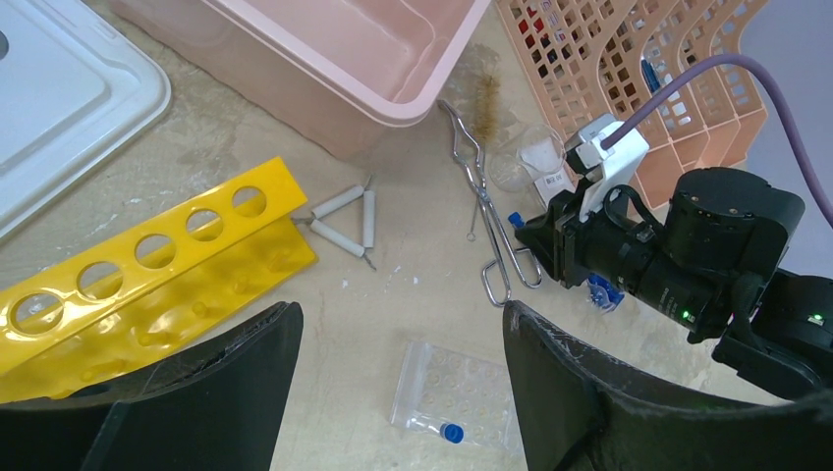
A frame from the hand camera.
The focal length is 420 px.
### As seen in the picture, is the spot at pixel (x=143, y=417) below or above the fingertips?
below

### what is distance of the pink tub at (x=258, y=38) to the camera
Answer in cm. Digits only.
26

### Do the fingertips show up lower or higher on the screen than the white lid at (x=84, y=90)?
lower

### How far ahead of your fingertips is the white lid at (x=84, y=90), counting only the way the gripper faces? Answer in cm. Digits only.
22

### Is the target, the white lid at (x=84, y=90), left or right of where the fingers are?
left

